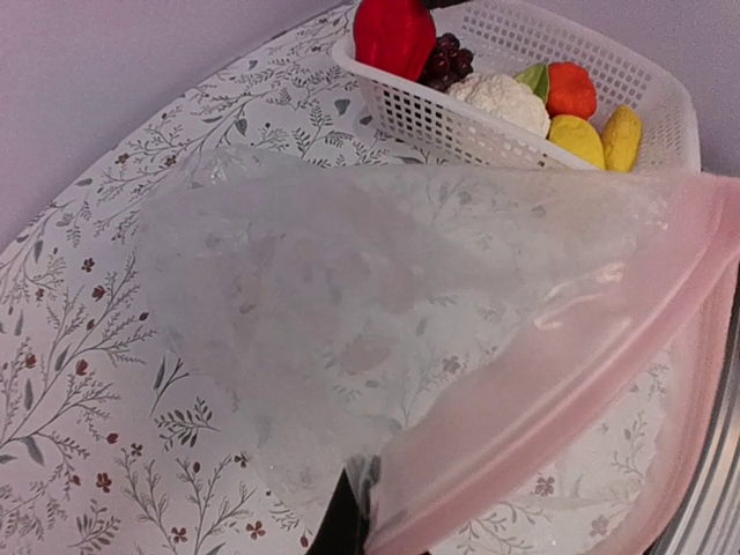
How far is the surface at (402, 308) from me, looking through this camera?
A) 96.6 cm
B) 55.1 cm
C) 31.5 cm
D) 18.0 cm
C) 31.5 cm

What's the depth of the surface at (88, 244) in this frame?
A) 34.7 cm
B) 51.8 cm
A) 34.7 cm

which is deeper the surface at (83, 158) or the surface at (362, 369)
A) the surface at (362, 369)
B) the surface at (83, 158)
B) the surface at (83, 158)

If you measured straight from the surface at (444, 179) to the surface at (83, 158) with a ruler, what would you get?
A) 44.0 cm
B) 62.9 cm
A) 44.0 cm

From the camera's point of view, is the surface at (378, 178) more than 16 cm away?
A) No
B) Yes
B) Yes

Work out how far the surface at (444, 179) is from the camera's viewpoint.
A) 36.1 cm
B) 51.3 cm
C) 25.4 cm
A) 36.1 cm

